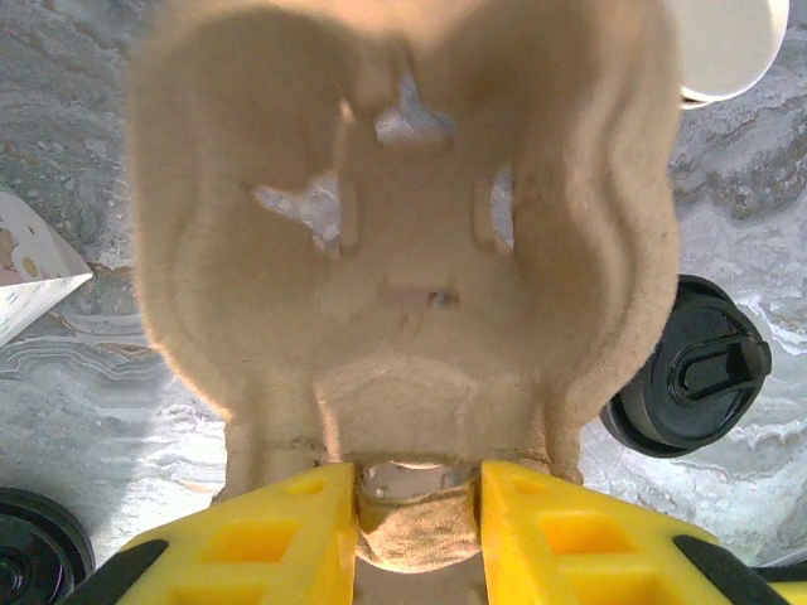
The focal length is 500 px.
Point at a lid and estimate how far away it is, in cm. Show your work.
Pixel: (701, 378)
Edge pixels: (649, 455), (736, 307)
Size in pixels = sqrt((736 - 649)**2 + (455 - 307)**2) = 172 px
Real size ~ 7.9 cm
Distance from the camera = focal length * real size / size in pixels = 500 * 7.9 / 172 = 23.0 cm
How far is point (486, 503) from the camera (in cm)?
8.5
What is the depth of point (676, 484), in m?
0.367
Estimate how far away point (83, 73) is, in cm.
22.6
